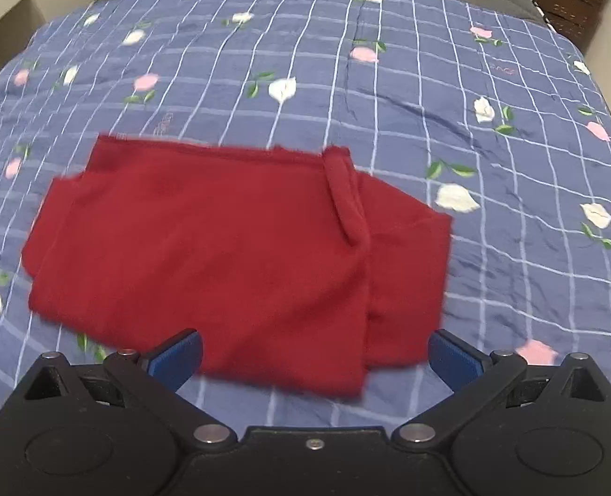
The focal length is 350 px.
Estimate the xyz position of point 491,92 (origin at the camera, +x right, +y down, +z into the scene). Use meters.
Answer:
(0.298, -0.251, 0.467)

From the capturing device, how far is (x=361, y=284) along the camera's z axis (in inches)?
12.80

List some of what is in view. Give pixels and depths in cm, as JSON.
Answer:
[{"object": "wooden cabinet", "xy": [563, 0], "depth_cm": 101.9}]

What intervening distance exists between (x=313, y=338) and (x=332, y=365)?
0.108 feet

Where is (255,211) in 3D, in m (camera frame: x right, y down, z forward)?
(-0.057, -0.042, 0.392)

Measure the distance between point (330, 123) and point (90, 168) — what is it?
0.345 m

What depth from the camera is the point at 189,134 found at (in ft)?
1.554

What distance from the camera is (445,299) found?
33.4 centimetres

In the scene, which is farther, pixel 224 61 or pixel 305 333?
pixel 224 61

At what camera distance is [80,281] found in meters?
0.368

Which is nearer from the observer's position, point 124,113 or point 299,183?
point 299,183

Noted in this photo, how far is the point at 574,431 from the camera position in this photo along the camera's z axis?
0.045 metres

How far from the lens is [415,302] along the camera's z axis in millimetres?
321

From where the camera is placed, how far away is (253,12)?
59.4 centimetres

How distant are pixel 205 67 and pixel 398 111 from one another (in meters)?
0.338

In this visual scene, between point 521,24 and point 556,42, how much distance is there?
9.2 cm

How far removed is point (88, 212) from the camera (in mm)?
410

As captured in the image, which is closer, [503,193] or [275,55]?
[503,193]
